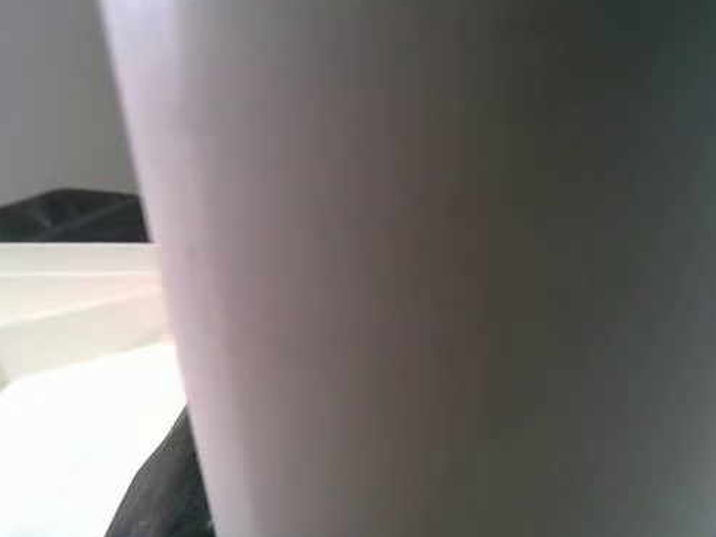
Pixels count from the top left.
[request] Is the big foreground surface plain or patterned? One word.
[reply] Plain
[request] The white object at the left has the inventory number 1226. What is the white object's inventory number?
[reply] The white object's inventory number is 1226.
[request] How far does the camera sit from the point near (464, 298)? Round it. Write numbers in words.
[reply] Five centimetres
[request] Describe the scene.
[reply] A smooth, blurry greyish surface very close to the camera blocks most of the view. To its left are a bright white object with a raised edge, some black material, and a plain grey background.
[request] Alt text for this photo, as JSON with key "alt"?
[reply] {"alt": "Blurry close-up of a smooth greyish surface filling most of the view, with white and black shapes at the left."}
